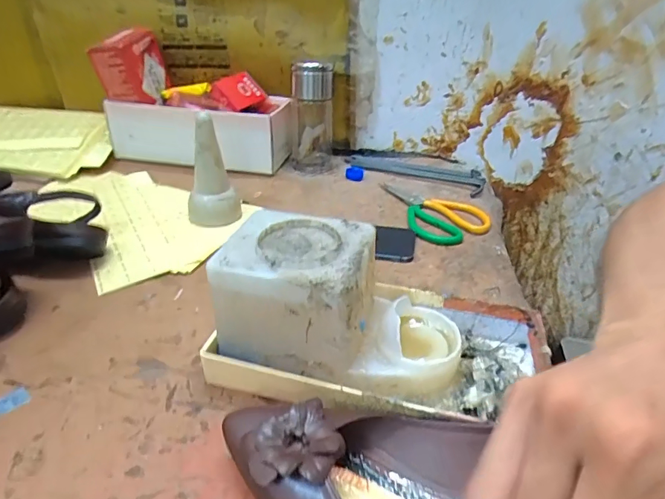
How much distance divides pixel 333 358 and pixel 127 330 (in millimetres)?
220

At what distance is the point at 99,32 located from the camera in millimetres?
738

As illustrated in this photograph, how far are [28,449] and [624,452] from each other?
0.381m

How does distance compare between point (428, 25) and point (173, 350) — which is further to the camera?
point (428, 25)

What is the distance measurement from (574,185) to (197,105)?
2.209 feet

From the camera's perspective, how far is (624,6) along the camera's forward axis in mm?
670

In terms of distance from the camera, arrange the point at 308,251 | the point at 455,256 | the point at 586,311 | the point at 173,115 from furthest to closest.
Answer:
the point at 586,311 → the point at 173,115 → the point at 455,256 → the point at 308,251

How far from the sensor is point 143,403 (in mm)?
369

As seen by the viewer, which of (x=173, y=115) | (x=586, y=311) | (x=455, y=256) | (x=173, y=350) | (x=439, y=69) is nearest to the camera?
(x=173, y=350)

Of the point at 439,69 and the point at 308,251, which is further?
the point at 439,69

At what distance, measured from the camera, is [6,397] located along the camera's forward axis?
37.1cm

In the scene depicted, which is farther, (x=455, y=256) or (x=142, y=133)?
(x=142, y=133)

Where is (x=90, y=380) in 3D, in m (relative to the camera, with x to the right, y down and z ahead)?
(-0.208, 0.113, 0.389)

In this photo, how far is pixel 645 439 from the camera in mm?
141

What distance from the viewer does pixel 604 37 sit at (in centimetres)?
69.0

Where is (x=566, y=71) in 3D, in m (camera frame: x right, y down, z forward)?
(0.384, -0.291, 0.727)

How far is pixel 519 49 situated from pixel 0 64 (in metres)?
0.891

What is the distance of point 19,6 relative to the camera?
0.697 m

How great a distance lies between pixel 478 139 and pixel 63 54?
2.367 ft

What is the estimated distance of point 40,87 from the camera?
81.7 cm

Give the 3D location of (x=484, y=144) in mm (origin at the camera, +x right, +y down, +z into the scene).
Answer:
(274, -189, 804)

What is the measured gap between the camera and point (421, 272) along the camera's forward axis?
0.529 meters

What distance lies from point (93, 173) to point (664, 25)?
0.915 meters
